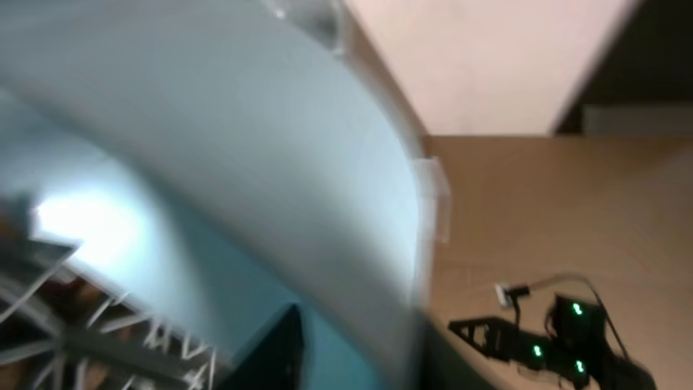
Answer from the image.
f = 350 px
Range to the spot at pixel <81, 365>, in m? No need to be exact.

0.17

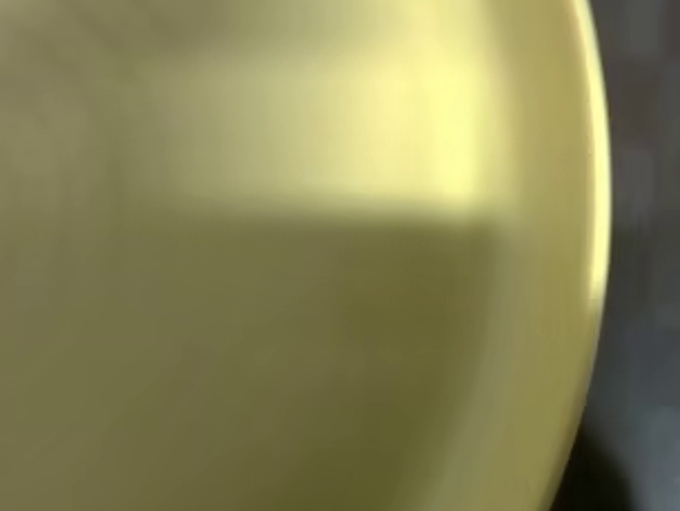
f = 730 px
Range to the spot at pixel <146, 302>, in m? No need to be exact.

0.10

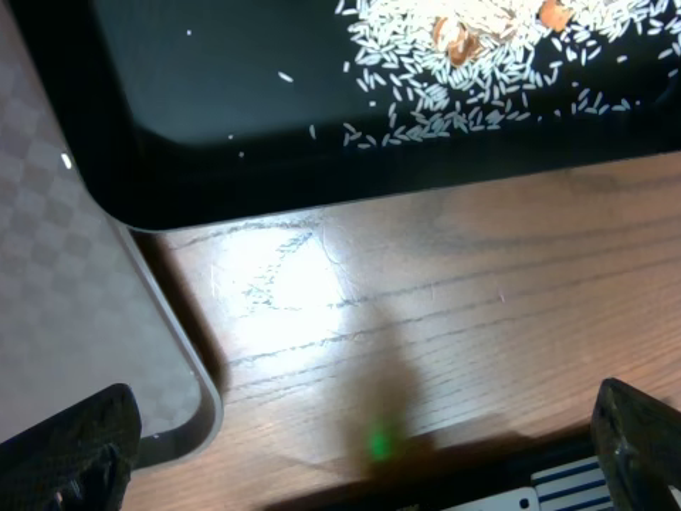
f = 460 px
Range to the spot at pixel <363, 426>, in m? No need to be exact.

0.30

